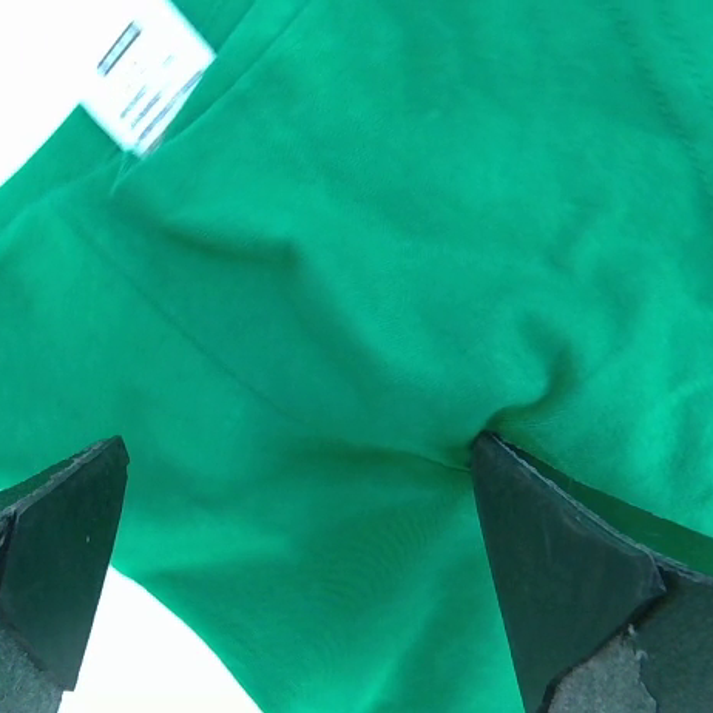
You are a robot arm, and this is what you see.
Operator: need to line the fingers up with the green t-shirt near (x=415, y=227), which way, left or right? Tell me briefly.
Robot: Right.
Operator: need to line the fingers up with the white care label, which way, left or right? Tell me briefly.
Robot: Left.
Operator: Along the approach vector, what's the offset from the TCP to the white care label? Tell me briefly.
Robot: Around 6 centimeters to go.
Operator: How much more must the gripper move forward for its fingers to be level with the green t-shirt? Tell me briefly.
Robot: 2 centimeters ahead.
